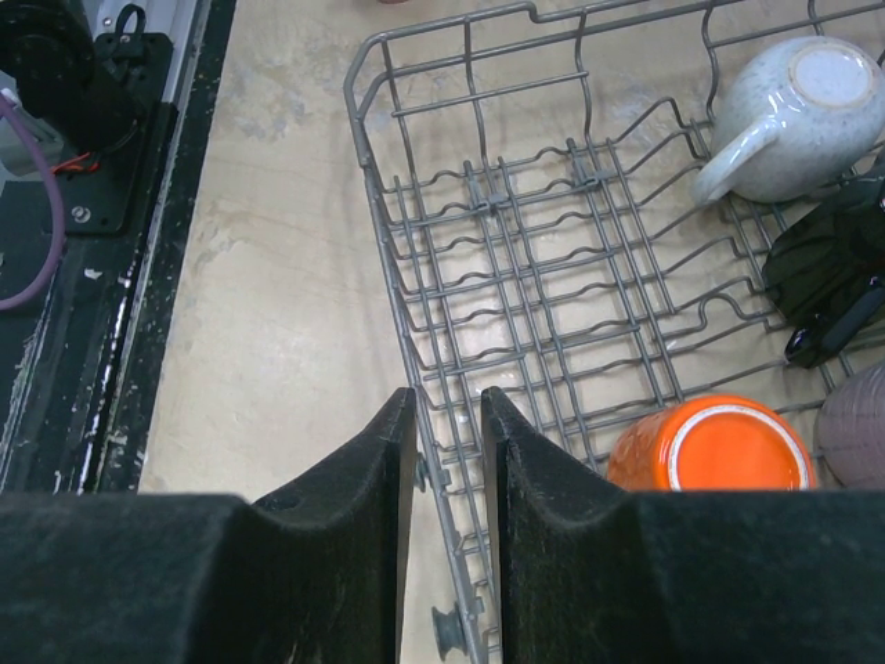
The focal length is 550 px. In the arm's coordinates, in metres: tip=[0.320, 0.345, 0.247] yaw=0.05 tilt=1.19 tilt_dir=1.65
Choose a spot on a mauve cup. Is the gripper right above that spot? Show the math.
Mauve cup: at (849, 429)
Going straight down, the gripper lands at: (471, 459)
Offset right in the picture ≈ 0.224 m
Offset up in the picture ≈ 0.012 m
Picture right, in the arm's axes = (cos(yaw), sin(yaw)) = (cos(0.05), sin(0.05)) = (0.999, 0.050)
Picture up, in the arm's axes = (-sin(yaw), cos(yaw)) = (-0.050, 0.999)
Move = offset right × picture right + offset up × picture up = 0.224 × (0.999, 0.050) + 0.012 × (-0.050, 0.999) = (0.223, 0.023) m
New position = tip + move = (0.320, 0.345) + (0.223, 0.023) = (0.543, 0.368) m
Distance to move = √(0.223² + 0.023²) = 0.224 m
Lined up (within 0.02 m)? 0.224 ≥ 0.02, so no
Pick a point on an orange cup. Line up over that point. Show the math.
Orange cup: at (711, 441)
Going straight down, the gripper lands at: (471, 459)
Offset right in the picture ≈ 0.125 m
Offset up in the picture ≈ 0.001 m
Picture right, in the arm's axes = (cos(yaw), sin(yaw)) = (cos(0.05), sin(0.05)) = (0.999, 0.050)
Picture up, in the arm's axes = (-sin(yaw), cos(yaw)) = (-0.050, 0.999)
Move = offset right × picture right + offset up × picture up = 0.125 × (0.999, 0.050) + 0.001 × (-0.050, 0.999) = (0.125, 0.007) m
New position = tip + move = (0.320, 0.345) + (0.125, 0.007) = (0.445, 0.352) m
Distance to move = √(0.125² + 0.007²) = 0.125 m
Lined up already (within 0.02 m)? 0.125 ≥ 0.02, so no
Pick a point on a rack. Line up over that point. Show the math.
Rack: at (533, 144)
Going straight down, the gripper lands at: (471, 459)
Offset right in the picture ≈ 0.052 m
Offset up in the picture ≈ 0.249 m
Picture right, in the arm's axes = (cos(yaw), sin(yaw)) = (cos(0.05), sin(0.05)) = (0.999, 0.050)
Picture up, in the arm's axes = (-sin(yaw), cos(yaw)) = (-0.050, 0.999)
Move = offset right × picture right + offset up × picture up = 0.052 × (0.999, 0.050) + 0.249 × (-0.050, 0.999) = (0.039, 0.251) m
New position = tip + move = (0.320, 0.345) + (0.039, 0.251) = (0.359, 0.596) m
Distance to move = √(0.039² + 0.251²) = 0.254 m
Lined up already (within 0.02 m)? 0.254 ≥ 0.02, so no
